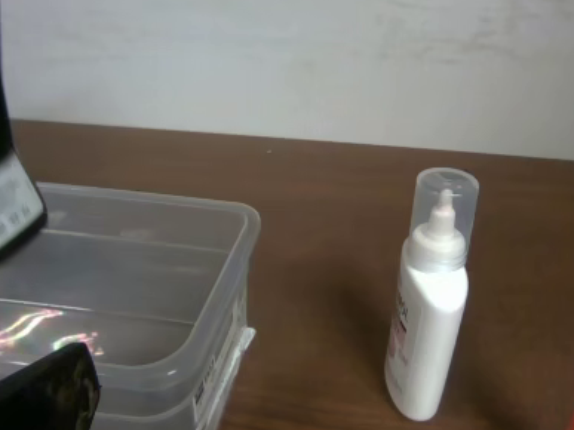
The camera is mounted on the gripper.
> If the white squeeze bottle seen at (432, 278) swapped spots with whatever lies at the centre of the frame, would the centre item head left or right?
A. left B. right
B.
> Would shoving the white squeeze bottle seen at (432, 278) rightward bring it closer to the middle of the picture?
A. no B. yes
A.
